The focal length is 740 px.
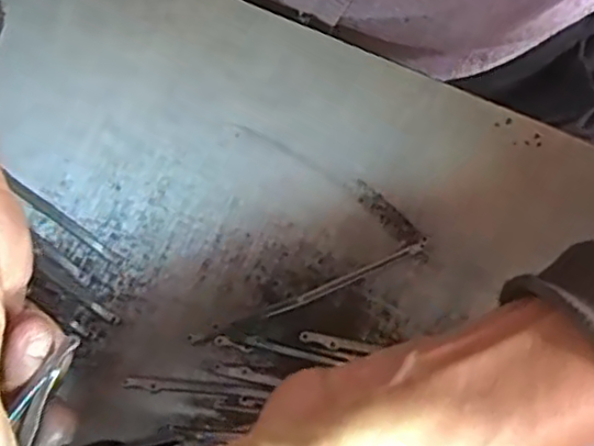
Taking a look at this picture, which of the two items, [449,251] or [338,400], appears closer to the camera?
[338,400]

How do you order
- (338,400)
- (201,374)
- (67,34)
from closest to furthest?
1. (338,400)
2. (201,374)
3. (67,34)

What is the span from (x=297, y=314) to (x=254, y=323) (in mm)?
17

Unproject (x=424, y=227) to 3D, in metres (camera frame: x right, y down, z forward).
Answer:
(0.050, 0.002, 0.293)

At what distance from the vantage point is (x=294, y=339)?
28.3 centimetres

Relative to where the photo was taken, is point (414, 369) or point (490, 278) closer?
point (414, 369)

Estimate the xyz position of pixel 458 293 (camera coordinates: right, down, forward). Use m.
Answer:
(0.062, 0.027, 0.286)

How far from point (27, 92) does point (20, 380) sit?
0.438ft

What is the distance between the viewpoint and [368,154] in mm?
298

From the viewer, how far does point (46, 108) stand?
0.304 metres

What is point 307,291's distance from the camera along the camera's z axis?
0.288 metres

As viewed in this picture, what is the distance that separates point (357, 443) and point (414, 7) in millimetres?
168

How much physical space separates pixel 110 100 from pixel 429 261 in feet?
0.478

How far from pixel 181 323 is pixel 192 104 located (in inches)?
3.50

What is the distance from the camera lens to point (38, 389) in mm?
220

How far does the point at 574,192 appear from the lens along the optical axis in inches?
11.48

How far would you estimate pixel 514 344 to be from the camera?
191 millimetres

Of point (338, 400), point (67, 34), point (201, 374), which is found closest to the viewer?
point (338, 400)

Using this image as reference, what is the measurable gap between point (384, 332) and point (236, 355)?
0.188 ft

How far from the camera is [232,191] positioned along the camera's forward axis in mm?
296

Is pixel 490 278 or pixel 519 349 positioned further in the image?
pixel 490 278

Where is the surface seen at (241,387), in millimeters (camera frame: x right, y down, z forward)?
(-21, 61, 277)

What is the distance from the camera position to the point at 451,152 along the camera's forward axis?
29.9cm
